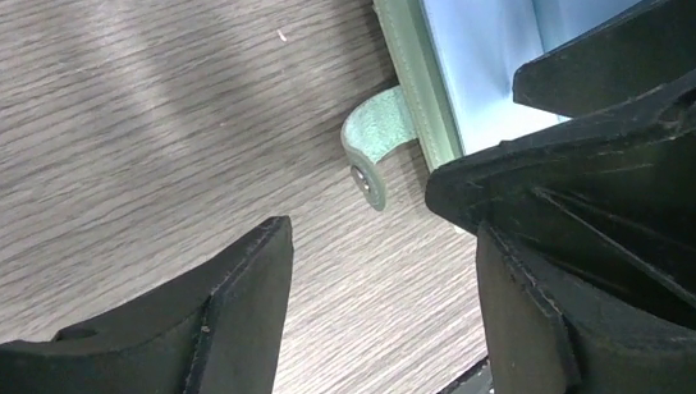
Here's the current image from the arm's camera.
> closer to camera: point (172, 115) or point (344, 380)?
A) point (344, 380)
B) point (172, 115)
B) point (172, 115)
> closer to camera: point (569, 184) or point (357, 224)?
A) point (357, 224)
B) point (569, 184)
B) point (569, 184)
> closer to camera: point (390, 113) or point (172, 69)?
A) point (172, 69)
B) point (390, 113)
A) point (172, 69)
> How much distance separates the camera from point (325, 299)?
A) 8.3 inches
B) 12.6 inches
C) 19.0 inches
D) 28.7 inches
A) 8.3 inches
